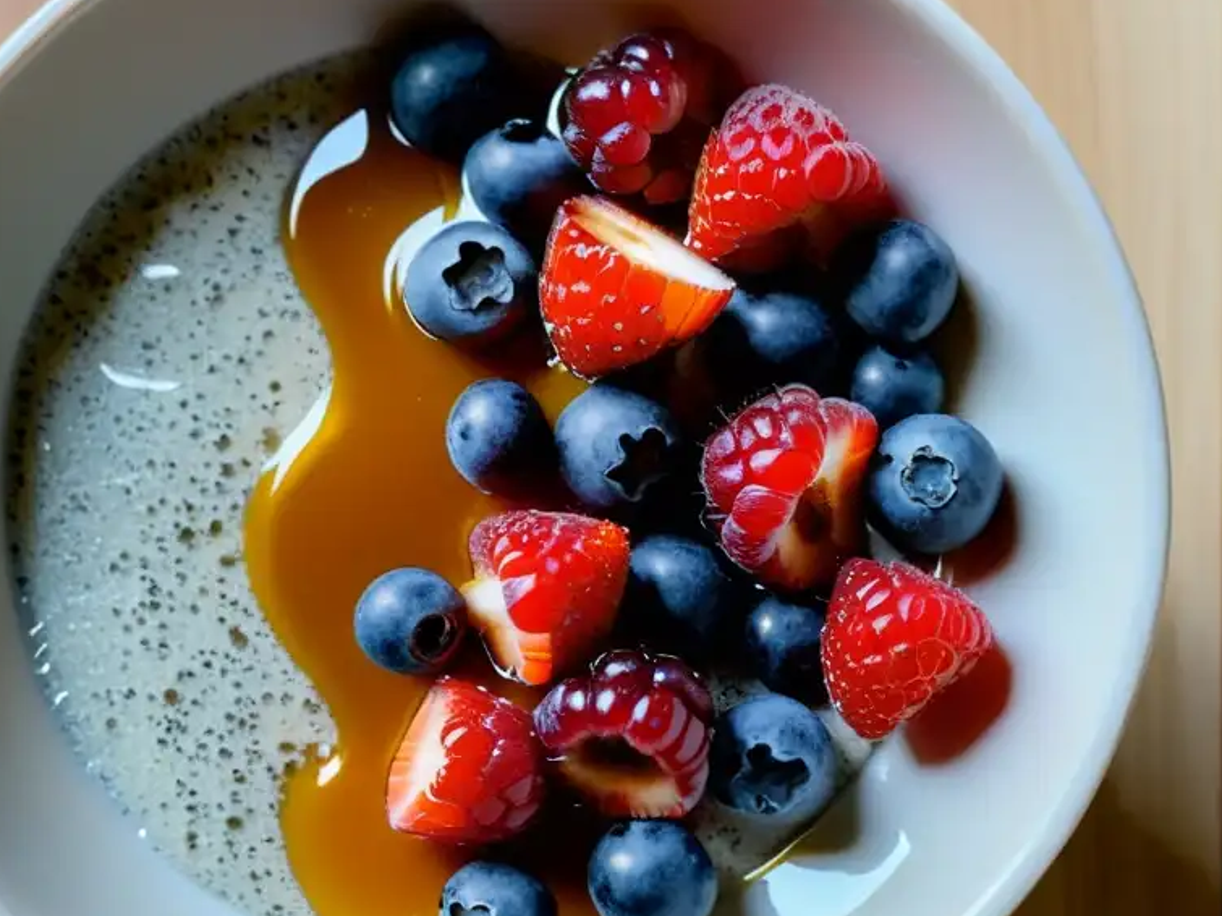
Using depth, how far is the blueberry seen at (934, 483) from pixel (505, 258)? Use a full sentence.
Answer:
Taking depth into account, the blueberry seen at (934, 483) and pixel (505, 258) are 57 millimetres apart.
Using depth, how far is the red raspberry seen at (895, 641) from the raspberry seen at (646, 114)? Use a full sentence.
Answer:
Taking depth into account, the red raspberry seen at (895, 641) and the raspberry seen at (646, 114) are 66 millimetres apart.
Using depth, how far is pixel (156, 104) from pixel (823, 562)? Use a full sentence.
Answer:
Taking depth into account, pixel (156, 104) and pixel (823, 562) are 95 millimetres apart.
how about pixel (156, 104), is it farther than 600 millimetres from the camera
Answer:
Nope.
Please tell me the depth of the blueberry seen at (934, 483) as seen from the camera. Use a full sentence.
Answer:
The camera depth at the blueberry seen at (934, 483) is 265 millimetres.
how far away is the red raspberry seen at (895, 641) from the camera in this shot
Use a full sentence.
Answer:
The distance between the lens and the red raspberry seen at (895, 641) is 260 millimetres.
Along the viewing direction, how far away is the raspberry seen at (646, 114)? Use a full sentence.
Answer:
Along the camera's viewing axis, the raspberry seen at (646, 114) is 274 millimetres out.
